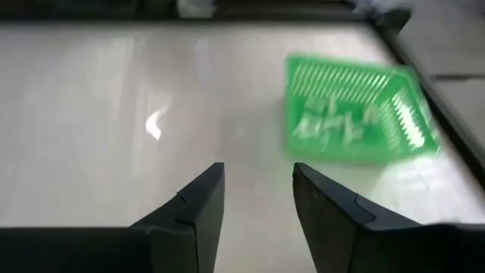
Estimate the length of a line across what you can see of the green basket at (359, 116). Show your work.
Physical span ≈ 11.3 cm
Edges: (360, 161), (364, 64)
Span in the image = √((364 - 360)² + (161 - 64)²) = 97 px
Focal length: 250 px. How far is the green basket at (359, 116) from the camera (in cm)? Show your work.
Distance from the camera = focal length × physical span / span in the image = 250 × 11.3 / 97 = 29.1 cm
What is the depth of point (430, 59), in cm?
174.1
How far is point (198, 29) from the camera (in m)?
0.368
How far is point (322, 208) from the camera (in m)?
0.078
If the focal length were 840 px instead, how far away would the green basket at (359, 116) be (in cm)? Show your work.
Distance from the camera = focal length × physical span / span in the image = 840 × 11.3 / 97 = 97.9 cm
